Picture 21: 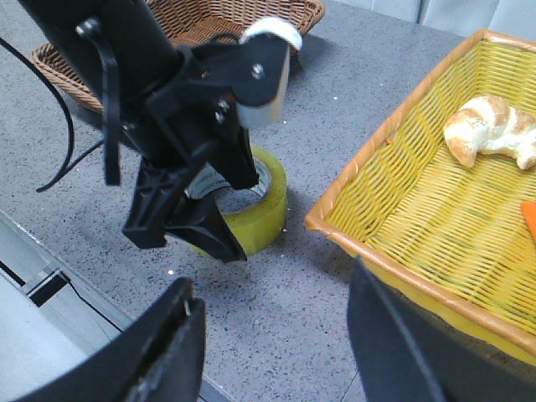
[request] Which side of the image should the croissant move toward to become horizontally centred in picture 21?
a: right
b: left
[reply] b
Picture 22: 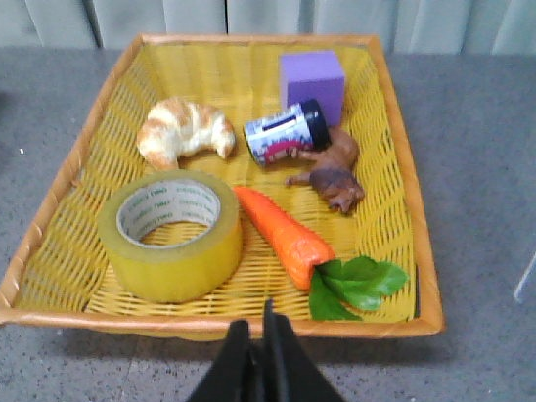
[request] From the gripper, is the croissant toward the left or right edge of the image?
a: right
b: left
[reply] b
